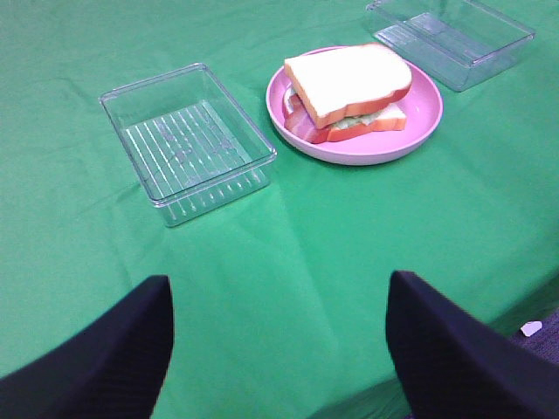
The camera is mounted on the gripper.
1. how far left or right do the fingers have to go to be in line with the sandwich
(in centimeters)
The lateral shift required before the jaws line up with the sandwich is 8cm to the right.
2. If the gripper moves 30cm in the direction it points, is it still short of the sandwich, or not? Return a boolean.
true
